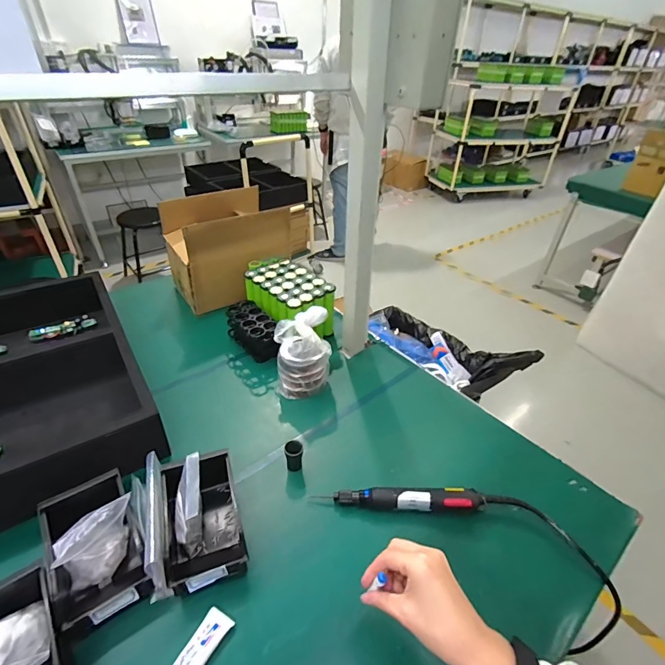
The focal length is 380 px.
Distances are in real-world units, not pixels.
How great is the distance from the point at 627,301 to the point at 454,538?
2065 millimetres

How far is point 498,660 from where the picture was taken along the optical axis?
0.346 m

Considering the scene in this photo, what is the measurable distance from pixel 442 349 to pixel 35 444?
40.66 inches

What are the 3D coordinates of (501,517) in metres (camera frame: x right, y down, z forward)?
(0.277, 0.303, 0.630)

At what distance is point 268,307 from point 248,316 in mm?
64

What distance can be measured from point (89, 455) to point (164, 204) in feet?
2.241

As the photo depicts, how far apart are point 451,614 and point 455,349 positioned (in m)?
0.964

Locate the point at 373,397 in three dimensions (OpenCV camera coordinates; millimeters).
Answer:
(91, 143, 842)

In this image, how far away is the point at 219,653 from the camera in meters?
0.481

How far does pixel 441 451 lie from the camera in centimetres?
74.5

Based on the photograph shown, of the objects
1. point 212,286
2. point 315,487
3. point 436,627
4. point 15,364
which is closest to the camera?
point 436,627

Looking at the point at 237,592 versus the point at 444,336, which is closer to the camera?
the point at 237,592

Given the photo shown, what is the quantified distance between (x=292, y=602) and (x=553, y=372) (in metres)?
2.530

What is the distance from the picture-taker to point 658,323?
1951 mm

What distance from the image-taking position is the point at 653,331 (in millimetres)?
1990

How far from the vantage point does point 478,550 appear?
59.2cm

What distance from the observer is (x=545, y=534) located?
0.600 m

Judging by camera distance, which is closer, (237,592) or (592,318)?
(237,592)

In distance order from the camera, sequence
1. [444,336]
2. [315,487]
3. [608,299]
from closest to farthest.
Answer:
[315,487] → [444,336] → [608,299]

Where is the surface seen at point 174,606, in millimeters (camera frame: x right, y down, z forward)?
(-222, 384, 539)

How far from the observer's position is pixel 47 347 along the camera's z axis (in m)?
0.806

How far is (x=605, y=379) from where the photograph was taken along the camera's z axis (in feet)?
7.526

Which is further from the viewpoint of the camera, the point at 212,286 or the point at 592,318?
the point at 592,318
